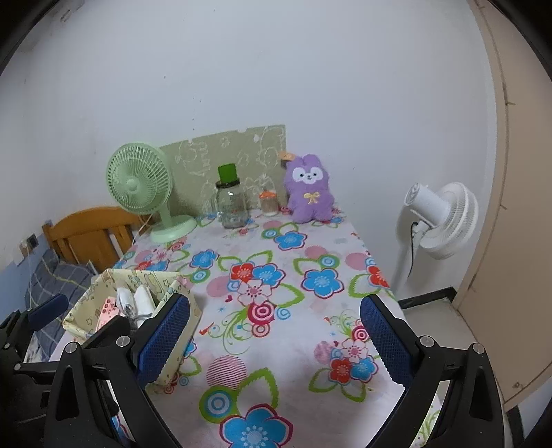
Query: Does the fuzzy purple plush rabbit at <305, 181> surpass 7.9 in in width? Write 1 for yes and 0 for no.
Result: 0
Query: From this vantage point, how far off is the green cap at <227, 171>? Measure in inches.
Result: Somewhere near 22.2 in.
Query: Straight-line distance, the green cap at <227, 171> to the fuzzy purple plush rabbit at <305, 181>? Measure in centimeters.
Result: About 22.6 cm.
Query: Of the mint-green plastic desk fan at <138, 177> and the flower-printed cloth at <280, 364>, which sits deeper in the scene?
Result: The mint-green plastic desk fan is farther.
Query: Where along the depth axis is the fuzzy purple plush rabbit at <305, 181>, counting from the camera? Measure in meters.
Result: Somewhere near 0.600 m.
